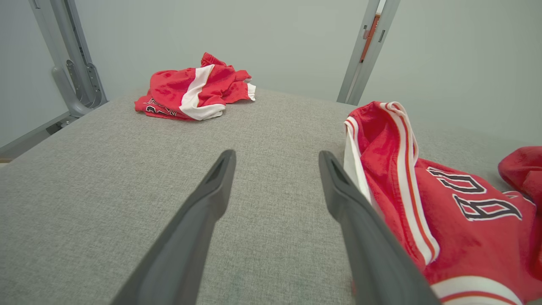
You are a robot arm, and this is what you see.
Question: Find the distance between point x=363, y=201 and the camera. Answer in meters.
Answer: About 0.075m

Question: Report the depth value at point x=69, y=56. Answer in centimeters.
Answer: About 71.9cm

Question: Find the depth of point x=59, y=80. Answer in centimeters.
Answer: About 68.3cm

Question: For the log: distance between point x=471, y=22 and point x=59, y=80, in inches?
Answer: About 52.2in

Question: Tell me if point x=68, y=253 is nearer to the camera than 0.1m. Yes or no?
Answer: No

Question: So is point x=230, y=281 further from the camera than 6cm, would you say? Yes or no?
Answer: Yes

